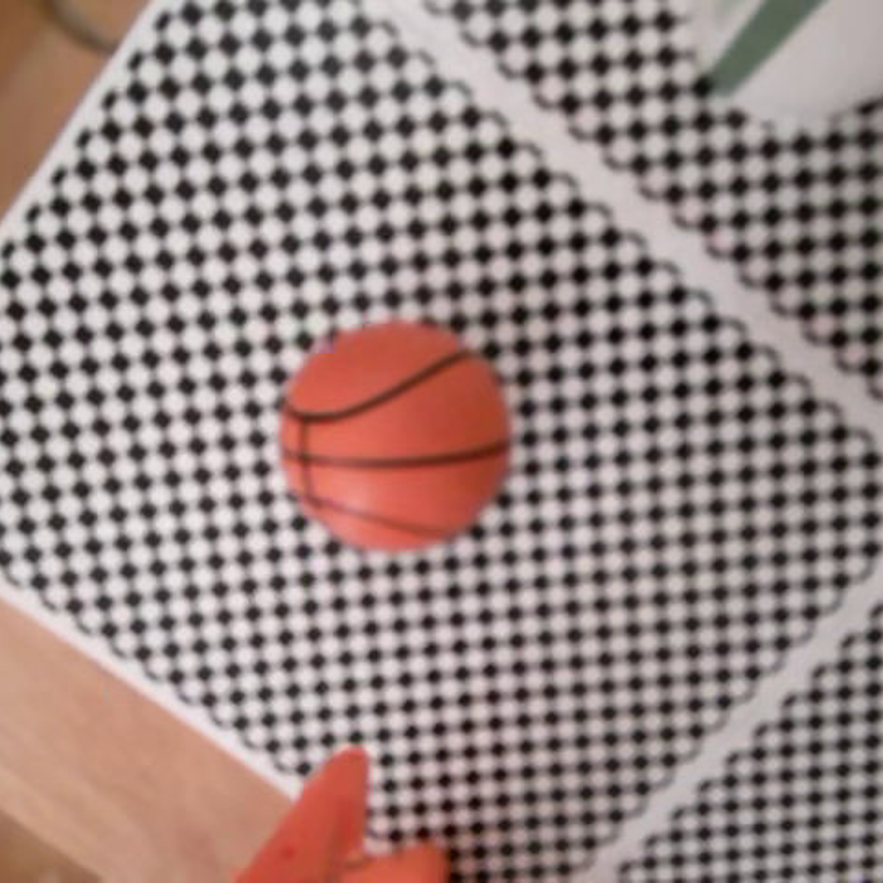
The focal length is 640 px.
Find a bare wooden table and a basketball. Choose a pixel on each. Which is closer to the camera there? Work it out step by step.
Bare wooden table: pixel (30, 720), depth ≈ 22.2 cm
Basketball: pixel (398, 436), depth ≈ 14.4 cm
Comparison: 14.4 < 22.2
Closer to the camera: basketball
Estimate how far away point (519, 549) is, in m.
0.213
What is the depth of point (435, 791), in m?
0.227
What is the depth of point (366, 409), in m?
0.146
